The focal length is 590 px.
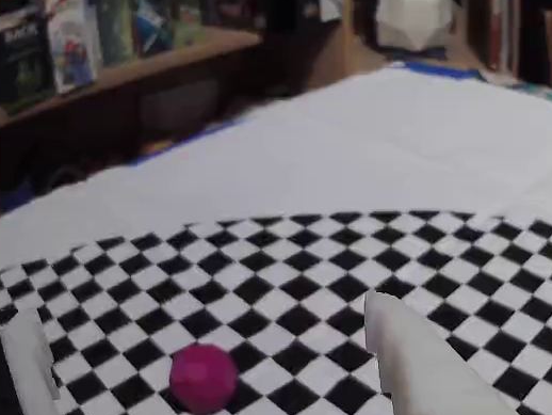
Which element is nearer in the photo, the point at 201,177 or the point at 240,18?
the point at 201,177

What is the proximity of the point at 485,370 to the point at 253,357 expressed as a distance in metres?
0.12

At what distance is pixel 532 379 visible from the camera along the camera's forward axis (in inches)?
10.41

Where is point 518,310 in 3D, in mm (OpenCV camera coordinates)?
(140, 60, 312)

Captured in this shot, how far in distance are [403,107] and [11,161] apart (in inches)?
33.01

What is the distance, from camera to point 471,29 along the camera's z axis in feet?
4.25

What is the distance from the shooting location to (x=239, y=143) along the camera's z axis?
55.5 centimetres

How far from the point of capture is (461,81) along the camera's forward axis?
2.202 ft

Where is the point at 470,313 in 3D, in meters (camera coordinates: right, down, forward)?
(0.111, 0.061, 0.316)

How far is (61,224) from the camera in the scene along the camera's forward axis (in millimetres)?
450

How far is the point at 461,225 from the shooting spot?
0.40m

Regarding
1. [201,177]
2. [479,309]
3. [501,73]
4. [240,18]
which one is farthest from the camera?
[501,73]

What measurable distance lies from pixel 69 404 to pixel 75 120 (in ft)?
3.23

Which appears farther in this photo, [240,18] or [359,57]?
[359,57]

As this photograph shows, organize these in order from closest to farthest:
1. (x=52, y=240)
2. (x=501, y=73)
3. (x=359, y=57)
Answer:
1. (x=52, y=240)
2. (x=501, y=73)
3. (x=359, y=57)

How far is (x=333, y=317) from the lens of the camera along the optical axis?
0.33m

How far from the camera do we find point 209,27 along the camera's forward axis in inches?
45.49

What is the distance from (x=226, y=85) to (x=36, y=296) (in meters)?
1.09

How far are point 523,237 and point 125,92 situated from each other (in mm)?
1027

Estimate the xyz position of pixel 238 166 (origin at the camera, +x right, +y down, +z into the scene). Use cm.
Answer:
(-3.3, -3.5, 51.0)

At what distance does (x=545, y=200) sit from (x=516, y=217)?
39 mm

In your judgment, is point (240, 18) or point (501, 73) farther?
point (501, 73)

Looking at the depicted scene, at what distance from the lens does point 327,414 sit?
0.27 meters
